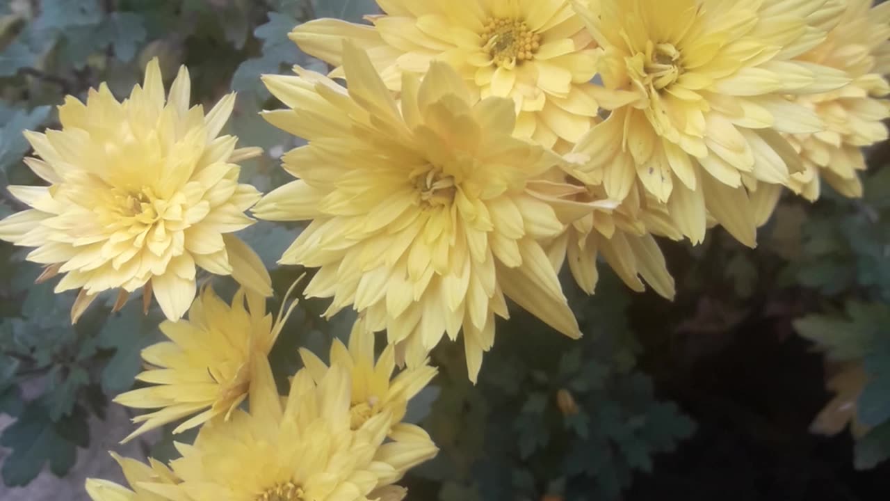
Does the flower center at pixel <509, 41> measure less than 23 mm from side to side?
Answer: Yes.
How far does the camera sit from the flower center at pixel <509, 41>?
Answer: 179 mm.
